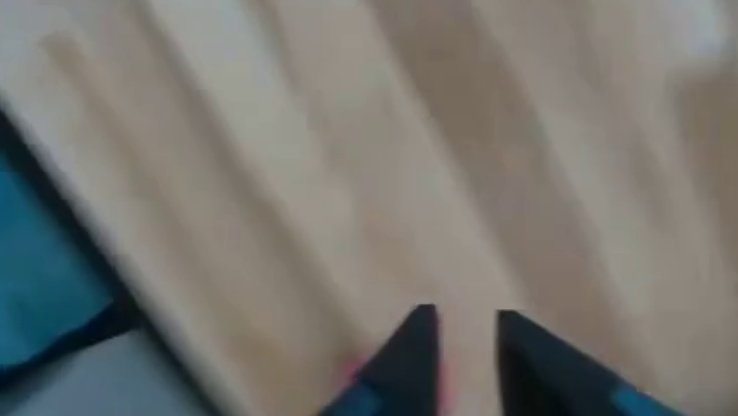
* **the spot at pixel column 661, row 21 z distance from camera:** 22.7 centimetres
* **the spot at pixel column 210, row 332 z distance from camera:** 32.0 centimetres
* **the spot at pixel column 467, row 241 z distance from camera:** 27.3 centimetres
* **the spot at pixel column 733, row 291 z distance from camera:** 25.2 centimetres
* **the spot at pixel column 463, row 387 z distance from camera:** 29.7 centimetres
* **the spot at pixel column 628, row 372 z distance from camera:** 27.6 centimetres
